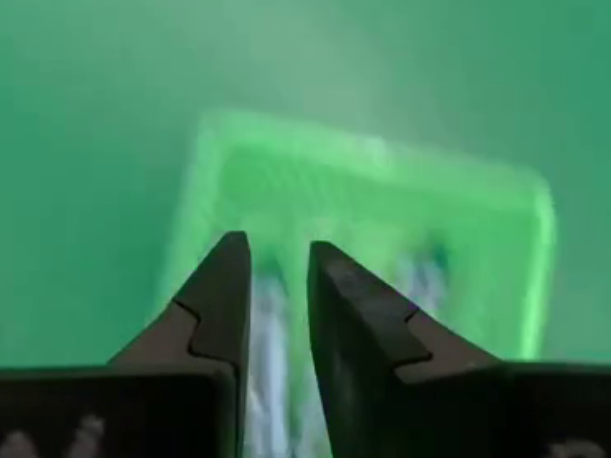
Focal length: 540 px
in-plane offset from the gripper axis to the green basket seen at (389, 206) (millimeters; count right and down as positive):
+53, +30
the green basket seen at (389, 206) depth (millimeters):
209
